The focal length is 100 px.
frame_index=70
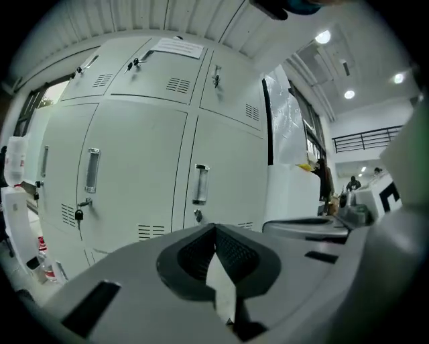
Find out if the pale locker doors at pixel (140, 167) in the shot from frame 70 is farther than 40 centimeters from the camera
no
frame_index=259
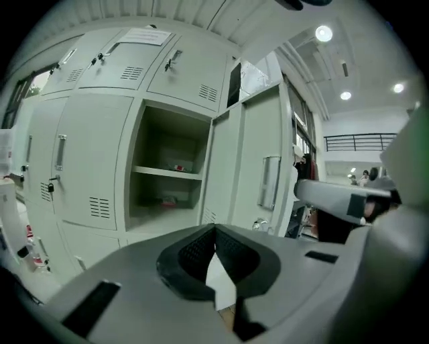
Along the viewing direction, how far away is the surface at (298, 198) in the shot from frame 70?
roughly 40.2 centimeters
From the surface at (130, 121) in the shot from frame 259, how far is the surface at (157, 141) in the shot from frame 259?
roughly 41.0 centimeters
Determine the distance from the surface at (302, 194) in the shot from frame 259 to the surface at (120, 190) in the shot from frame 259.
roughly 39.5 centimeters
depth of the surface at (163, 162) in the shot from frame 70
roughly 24.1 centimeters
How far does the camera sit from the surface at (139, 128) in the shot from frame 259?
roughly 30.0 centimeters
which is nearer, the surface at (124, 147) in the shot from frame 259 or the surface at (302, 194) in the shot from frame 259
the surface at (302, 194) in the shot from frame 259
